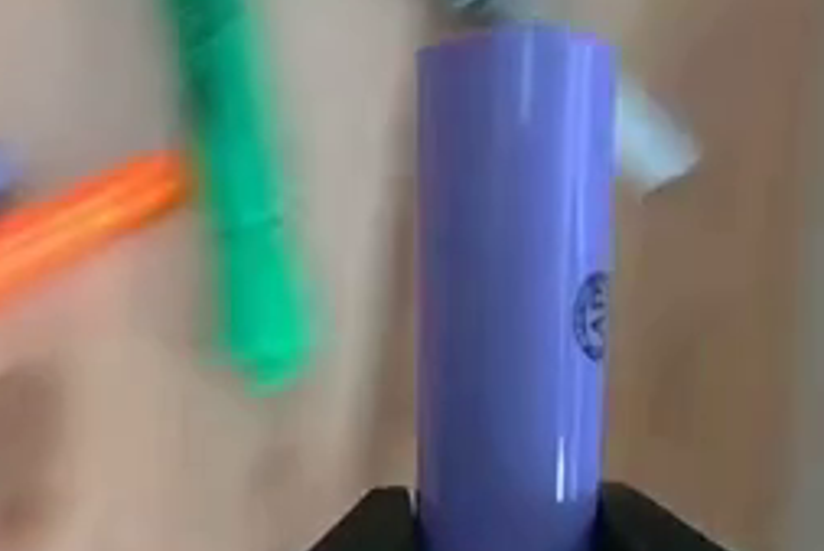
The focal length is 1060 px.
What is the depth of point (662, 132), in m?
0.22
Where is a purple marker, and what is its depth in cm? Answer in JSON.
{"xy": [509, 412], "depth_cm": 9.1}
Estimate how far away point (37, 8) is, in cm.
20.2
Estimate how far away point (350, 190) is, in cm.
21.1
